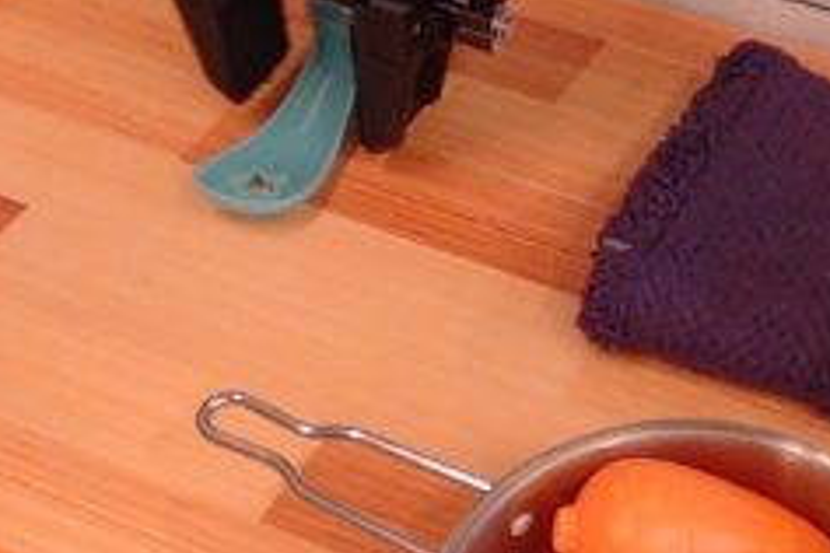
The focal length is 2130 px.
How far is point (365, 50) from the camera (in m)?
0.51
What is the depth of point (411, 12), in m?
0.49
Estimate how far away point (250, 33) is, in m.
0.54
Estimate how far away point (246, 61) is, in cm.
54.6
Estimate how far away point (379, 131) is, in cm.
52.8
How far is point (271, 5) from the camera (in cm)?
54.8
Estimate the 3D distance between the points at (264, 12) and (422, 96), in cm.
4.7
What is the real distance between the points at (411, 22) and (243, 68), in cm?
6.8
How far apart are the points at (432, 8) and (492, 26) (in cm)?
1.5
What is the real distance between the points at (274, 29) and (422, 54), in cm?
6.4
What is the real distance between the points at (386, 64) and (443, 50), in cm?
2.7
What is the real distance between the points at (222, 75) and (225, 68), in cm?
0.3
